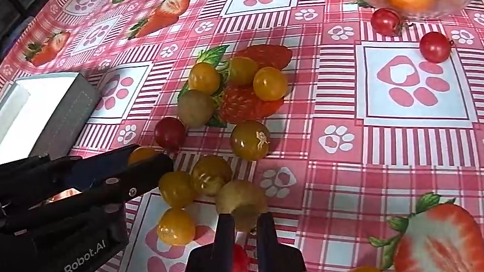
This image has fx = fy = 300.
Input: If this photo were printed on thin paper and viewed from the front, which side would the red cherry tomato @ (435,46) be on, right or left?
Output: right
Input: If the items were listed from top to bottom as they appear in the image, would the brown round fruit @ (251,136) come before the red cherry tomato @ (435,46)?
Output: no
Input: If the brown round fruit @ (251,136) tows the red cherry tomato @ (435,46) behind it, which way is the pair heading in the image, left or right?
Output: left
